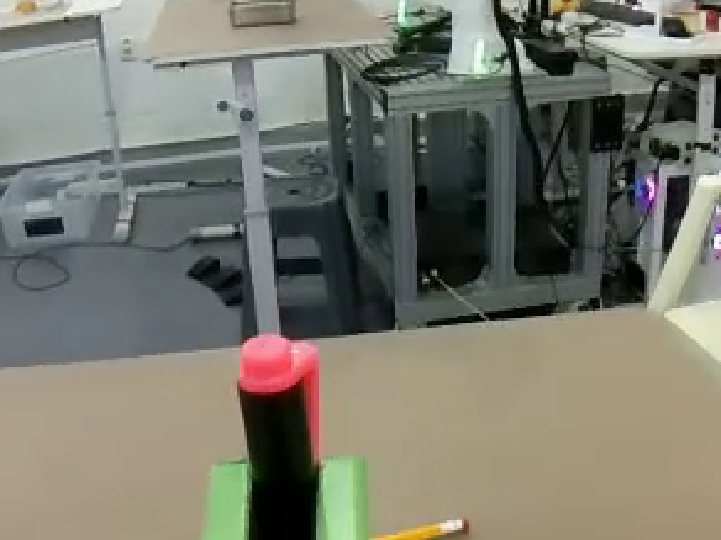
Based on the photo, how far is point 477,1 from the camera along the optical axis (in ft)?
7.05

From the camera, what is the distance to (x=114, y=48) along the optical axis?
12.488 ft

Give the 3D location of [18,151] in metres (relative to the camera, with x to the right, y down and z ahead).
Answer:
(-1.570, -0.553, 3.905)

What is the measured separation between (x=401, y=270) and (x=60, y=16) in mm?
1562

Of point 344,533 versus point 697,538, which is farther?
point 697,538

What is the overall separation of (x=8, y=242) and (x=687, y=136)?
253.0cm

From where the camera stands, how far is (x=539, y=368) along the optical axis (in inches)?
26.59

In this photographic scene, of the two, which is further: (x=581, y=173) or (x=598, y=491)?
(x=581, y=173)

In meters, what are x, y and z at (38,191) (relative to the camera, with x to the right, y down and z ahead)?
(-1.308, -0.325, 3.480)

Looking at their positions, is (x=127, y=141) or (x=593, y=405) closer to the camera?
(x=593, y=405)

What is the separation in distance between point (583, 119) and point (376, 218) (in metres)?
0.70

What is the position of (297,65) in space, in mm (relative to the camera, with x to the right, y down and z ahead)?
(-278, -932, 3999)

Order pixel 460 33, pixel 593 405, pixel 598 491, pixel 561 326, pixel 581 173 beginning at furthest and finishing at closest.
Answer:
1. pixel 581 173
2. pixel 460 33
3. pixel 561 326
4. pixel 593 405
5. pixel 598 491

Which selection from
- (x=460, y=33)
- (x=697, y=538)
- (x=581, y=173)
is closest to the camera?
(x=697, y=538)

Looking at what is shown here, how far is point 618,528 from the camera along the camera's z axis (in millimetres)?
508

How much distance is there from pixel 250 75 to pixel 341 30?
256mm

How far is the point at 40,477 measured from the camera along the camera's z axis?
22.27 inches

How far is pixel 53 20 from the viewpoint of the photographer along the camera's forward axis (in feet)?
9.55

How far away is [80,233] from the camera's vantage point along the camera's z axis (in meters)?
3.42

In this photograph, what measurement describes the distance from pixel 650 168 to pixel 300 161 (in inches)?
67.60

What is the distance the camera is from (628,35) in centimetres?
235.5

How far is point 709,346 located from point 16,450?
85.5 centimetres

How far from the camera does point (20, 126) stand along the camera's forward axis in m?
3.86
